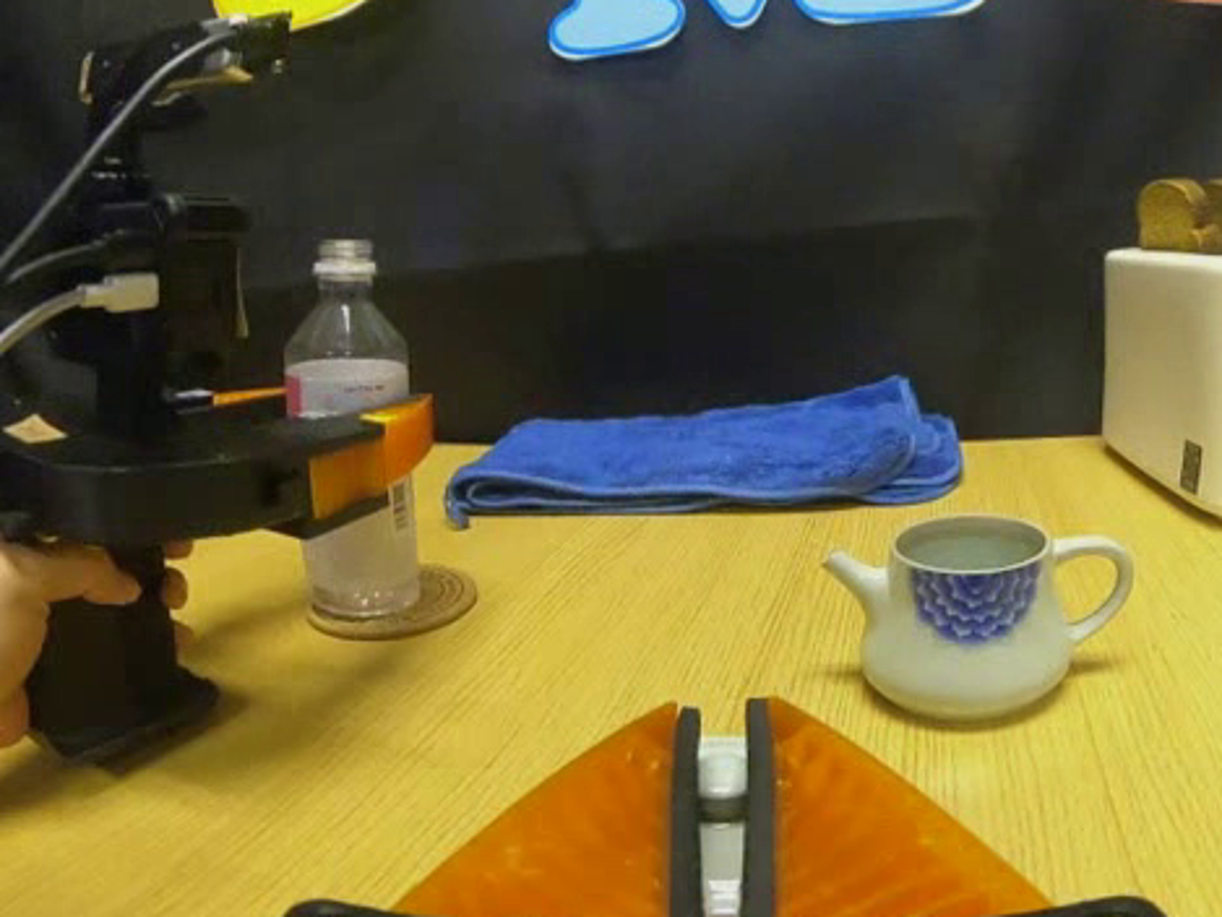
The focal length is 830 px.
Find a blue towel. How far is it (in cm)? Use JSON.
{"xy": [842, 444], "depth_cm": 55.4}
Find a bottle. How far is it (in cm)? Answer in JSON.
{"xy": [345, 366], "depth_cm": 32.7}
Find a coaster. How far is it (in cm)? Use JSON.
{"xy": [449, 595], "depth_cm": 39.2}
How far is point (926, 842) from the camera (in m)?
0.09
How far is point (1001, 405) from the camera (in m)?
0.64
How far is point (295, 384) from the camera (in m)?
0.32
